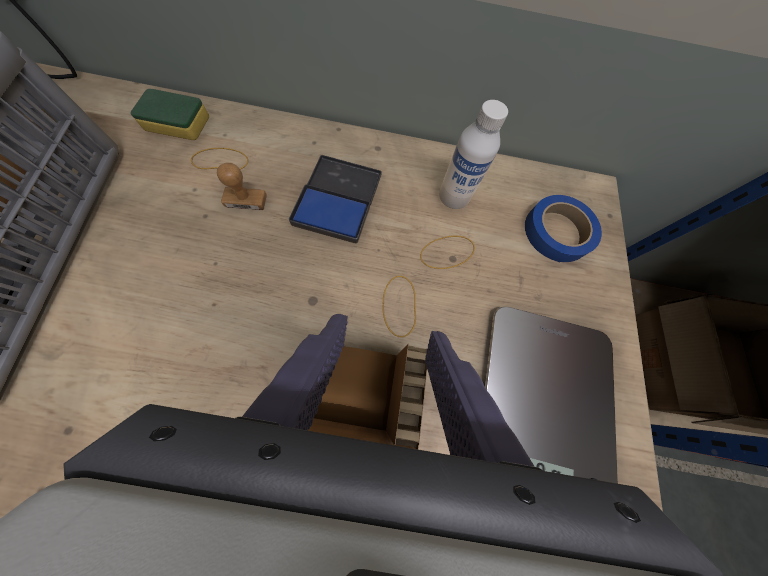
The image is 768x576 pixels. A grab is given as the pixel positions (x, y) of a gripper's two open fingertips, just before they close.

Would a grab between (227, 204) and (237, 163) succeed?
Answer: Yes

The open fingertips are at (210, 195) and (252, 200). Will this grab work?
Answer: No

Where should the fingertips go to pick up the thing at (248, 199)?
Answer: [[216, 179], [257, 183]]

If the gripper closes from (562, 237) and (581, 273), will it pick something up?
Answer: Yes

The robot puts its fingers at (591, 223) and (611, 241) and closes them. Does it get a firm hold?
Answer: No

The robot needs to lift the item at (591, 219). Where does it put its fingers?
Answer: [[570, 241], [590, 259]]

